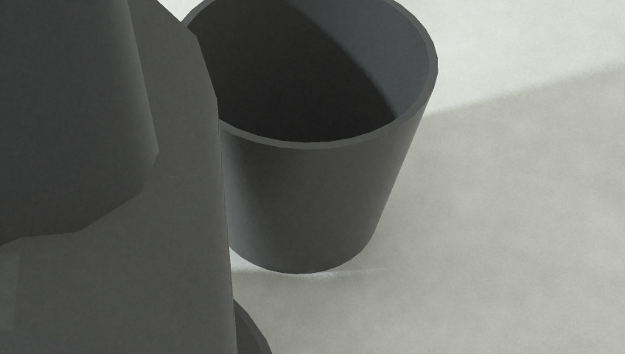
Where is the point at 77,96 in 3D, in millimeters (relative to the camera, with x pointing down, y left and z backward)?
(-15, 43, -198)

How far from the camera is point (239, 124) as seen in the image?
1.388 ft

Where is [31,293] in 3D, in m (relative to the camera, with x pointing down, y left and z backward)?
(0.021, 0.052, -0.198)

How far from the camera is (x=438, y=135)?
0.46 meters

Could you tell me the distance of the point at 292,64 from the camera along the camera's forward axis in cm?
41.8

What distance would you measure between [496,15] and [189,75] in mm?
272

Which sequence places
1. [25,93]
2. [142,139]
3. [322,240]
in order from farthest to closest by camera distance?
1. [322,240]
2. [142,139]
3. [25,93]

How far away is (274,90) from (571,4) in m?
0.18

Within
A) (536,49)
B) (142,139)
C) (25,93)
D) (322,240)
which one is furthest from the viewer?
(536,49)

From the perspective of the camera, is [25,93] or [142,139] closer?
[25,93]

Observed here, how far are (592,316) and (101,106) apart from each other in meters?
0.25

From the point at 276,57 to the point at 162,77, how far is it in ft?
0.50

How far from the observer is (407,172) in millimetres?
442

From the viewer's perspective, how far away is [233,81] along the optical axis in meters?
0.41

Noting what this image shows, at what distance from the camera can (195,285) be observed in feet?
0.76

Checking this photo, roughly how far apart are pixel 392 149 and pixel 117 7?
163mm

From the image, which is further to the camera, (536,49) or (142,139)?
(536,49)

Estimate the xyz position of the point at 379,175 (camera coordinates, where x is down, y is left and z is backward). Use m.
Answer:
(-0.001, -0.023, -0.365)

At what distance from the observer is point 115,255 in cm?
21.4

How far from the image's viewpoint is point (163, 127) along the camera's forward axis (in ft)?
0.83

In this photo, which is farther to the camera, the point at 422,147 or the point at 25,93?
the point at 422,147

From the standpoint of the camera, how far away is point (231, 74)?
408mm

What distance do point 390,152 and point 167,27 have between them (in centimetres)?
10.2
